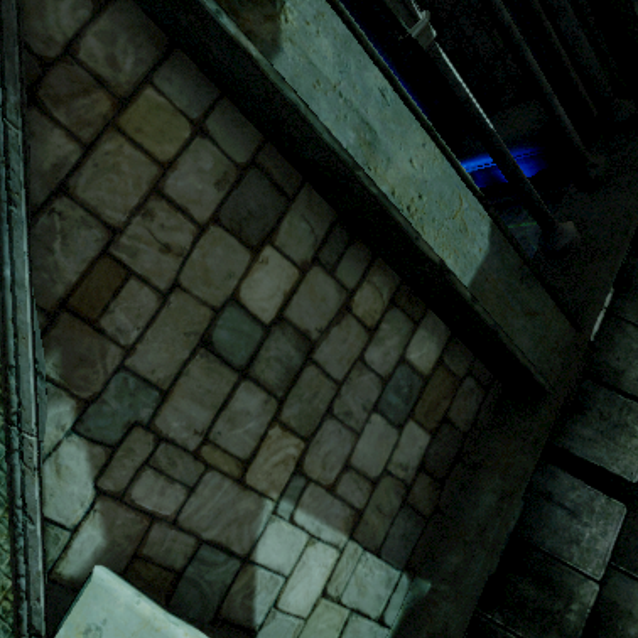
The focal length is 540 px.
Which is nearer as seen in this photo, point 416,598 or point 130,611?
point 130,611

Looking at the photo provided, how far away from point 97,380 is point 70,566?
0.93m

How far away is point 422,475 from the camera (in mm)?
4017

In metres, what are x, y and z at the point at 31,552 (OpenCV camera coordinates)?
(-1.36, 1.11, 2.47)

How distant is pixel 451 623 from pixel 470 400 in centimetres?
162

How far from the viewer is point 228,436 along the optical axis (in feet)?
10.1

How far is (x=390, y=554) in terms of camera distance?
3.85 metres

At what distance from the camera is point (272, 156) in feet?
10.6

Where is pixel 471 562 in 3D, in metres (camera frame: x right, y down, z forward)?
(1.08, 1.74, 3.77)

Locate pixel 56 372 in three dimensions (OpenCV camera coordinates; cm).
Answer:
(-127, 26, 258)

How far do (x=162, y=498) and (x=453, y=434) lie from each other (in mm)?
2308

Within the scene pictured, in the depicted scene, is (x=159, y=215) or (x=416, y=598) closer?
(x=159, y=215)

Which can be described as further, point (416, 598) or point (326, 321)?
point (416, 598)

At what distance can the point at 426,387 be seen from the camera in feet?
13.2

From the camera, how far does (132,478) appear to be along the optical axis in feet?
9.16

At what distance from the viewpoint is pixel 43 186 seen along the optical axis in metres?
2.53

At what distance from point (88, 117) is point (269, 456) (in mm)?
2076

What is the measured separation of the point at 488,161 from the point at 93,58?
5.71 m

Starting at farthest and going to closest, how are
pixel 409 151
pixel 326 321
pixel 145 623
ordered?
1. pixel 326 321
2. pixel 409 151
3. pixel 145 623

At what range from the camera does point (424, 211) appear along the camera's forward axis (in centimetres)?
336

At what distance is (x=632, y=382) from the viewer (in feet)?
14.5

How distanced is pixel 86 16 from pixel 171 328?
1547mm

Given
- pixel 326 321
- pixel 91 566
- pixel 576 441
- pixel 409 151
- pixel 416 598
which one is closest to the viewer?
pixel 91 566
